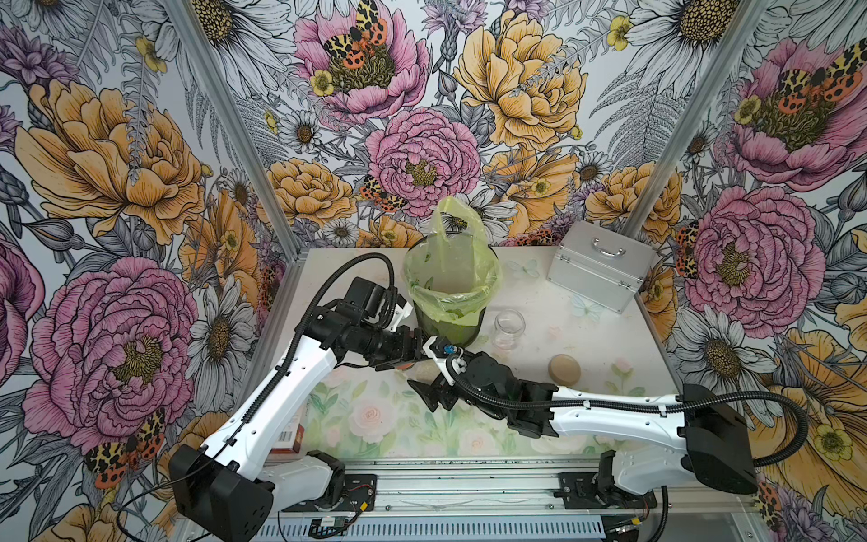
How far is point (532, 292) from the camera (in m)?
1.129
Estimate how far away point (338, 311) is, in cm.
58.3
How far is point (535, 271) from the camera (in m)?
1.180
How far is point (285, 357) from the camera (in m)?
0.482
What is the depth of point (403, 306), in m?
0.717
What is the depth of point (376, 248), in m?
1.254
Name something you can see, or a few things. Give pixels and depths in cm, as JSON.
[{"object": "yellow-green plastic bin bag", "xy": [453, 272], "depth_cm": 98.7}]
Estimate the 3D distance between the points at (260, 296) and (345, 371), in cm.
37.4
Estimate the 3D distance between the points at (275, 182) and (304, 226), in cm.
18.4
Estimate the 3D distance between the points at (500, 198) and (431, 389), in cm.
69.7
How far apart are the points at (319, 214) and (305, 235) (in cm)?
12.5
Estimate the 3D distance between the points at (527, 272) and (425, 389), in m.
0.664
